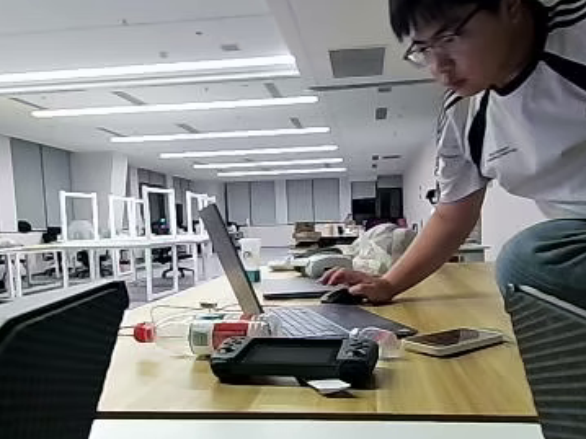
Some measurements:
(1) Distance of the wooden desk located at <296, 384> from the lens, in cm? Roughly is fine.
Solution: 56 cm
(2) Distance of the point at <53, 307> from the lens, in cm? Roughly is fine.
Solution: 8 cm
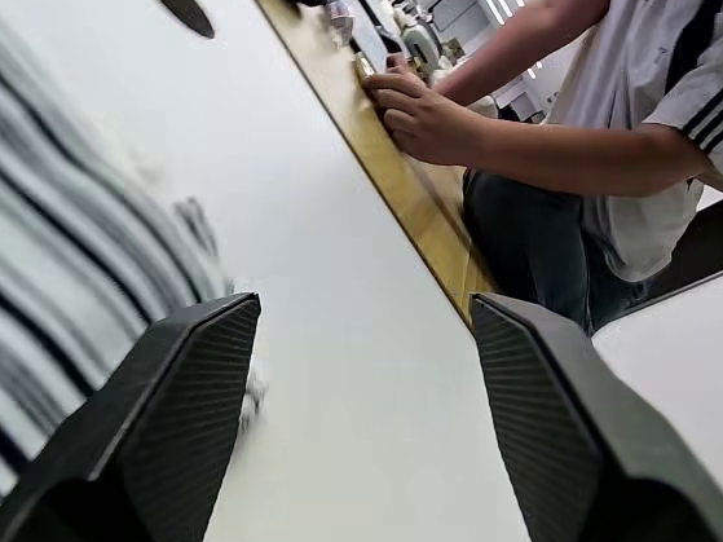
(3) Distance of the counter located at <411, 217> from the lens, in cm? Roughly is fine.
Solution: 43 cm
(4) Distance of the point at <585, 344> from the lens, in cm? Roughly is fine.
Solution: 7 cm
